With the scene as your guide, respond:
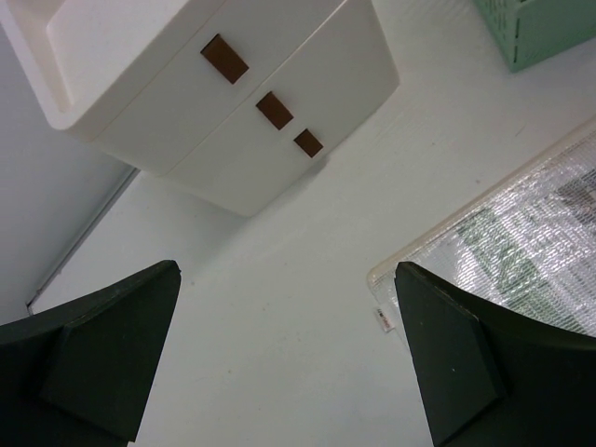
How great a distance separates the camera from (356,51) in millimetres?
352

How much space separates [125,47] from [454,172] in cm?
31.8

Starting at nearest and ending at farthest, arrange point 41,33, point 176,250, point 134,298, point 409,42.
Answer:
1. point 134,298
2. point 41,33
3. point 409,42
4. point 176,250

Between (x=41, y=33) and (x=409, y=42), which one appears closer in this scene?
(x=41, y=33)

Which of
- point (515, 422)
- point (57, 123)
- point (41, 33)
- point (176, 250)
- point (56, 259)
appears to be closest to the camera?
point (515, 422)

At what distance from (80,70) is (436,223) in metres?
0.35

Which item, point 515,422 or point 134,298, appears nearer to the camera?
point 515,422

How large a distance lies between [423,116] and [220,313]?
0.34 m

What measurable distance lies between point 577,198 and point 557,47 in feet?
0.51

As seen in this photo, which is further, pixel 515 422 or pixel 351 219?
pixel 351 219

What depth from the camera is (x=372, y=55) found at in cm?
36.9

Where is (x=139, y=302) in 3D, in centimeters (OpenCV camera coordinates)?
(-5.1, 2.3, 11.4)

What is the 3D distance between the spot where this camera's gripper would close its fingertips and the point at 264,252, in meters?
0.31

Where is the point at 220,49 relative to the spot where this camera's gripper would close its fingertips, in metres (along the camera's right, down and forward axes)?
(-0.055, -0.153, 0.126)

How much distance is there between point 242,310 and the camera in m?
0.45

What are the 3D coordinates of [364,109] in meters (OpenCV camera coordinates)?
(0.075, -0.139, 0.423)

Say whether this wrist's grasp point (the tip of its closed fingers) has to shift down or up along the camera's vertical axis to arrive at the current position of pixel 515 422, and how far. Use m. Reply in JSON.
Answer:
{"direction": "down", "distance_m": 0.021}

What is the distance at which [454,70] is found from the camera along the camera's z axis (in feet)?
1.32

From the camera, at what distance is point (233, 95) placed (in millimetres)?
315

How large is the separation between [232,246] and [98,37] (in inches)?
10.62

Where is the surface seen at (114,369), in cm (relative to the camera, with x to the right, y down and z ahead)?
(-5.1, 3.9, 9.9)

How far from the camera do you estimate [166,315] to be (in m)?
0.14

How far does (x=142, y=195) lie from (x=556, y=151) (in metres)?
0.56

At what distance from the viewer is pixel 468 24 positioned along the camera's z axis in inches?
16.08

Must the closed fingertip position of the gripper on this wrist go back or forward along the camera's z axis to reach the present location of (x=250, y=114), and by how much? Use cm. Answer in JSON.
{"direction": "forward", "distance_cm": 19.1}

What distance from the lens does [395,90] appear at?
430 mm

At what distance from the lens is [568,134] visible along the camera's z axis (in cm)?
33.4
